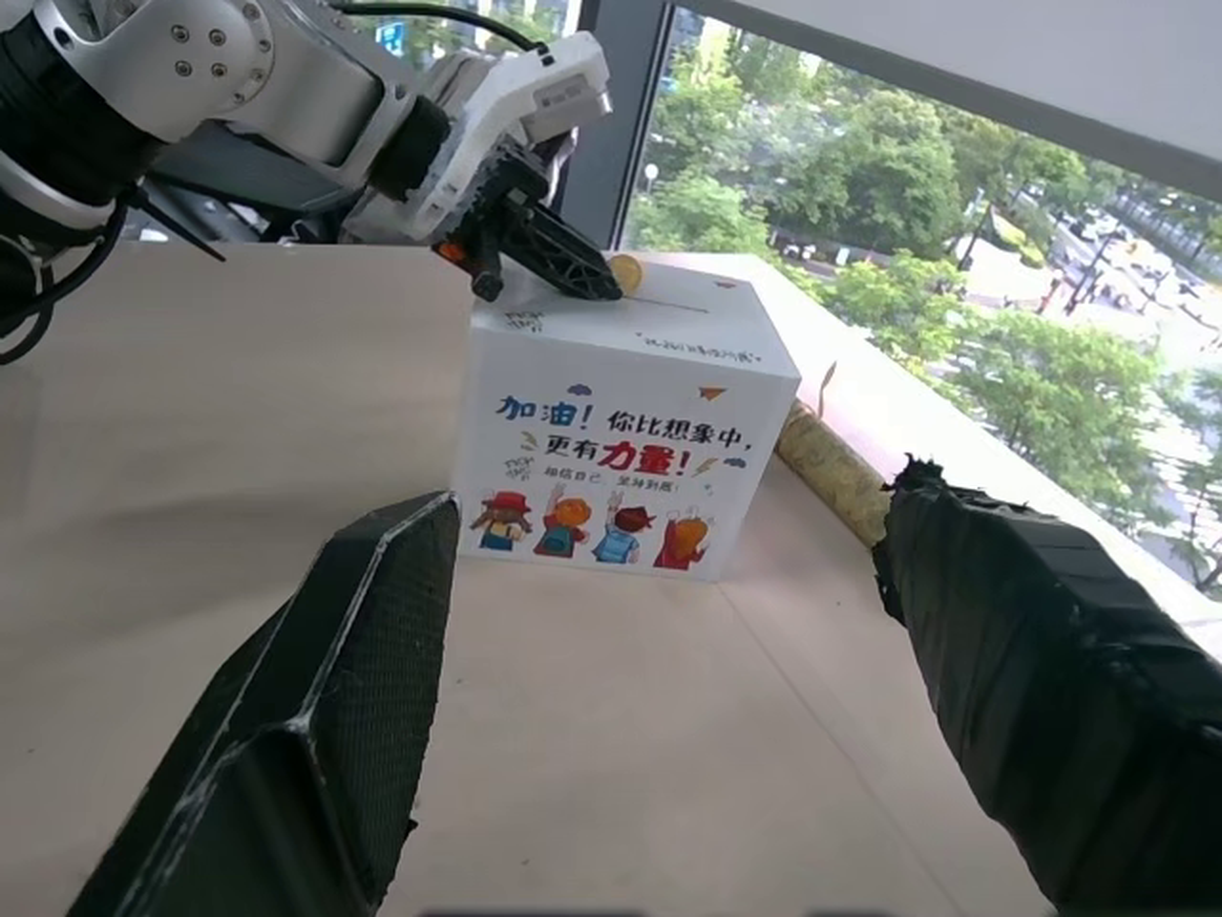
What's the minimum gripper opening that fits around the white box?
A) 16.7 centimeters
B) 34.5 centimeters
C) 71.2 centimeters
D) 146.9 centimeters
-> A
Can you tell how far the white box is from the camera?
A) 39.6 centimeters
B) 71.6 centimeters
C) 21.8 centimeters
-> A
